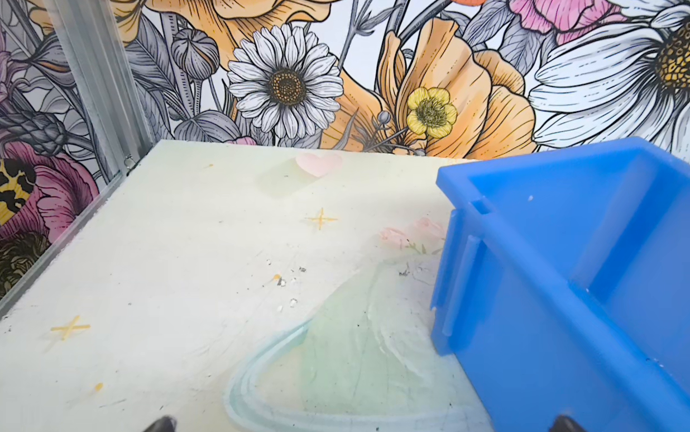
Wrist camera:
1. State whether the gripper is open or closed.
Open
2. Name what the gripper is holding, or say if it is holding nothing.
Nothing
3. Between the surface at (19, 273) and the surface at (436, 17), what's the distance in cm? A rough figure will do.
about 45 centimeters
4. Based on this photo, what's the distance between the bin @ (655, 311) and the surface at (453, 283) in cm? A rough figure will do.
about 15 centimeters
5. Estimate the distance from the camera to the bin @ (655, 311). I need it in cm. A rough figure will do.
about 24 centimeters
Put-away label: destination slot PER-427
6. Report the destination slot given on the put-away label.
The destination slot is PER-427.
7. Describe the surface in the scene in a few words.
A worn white surface with faded painted designs
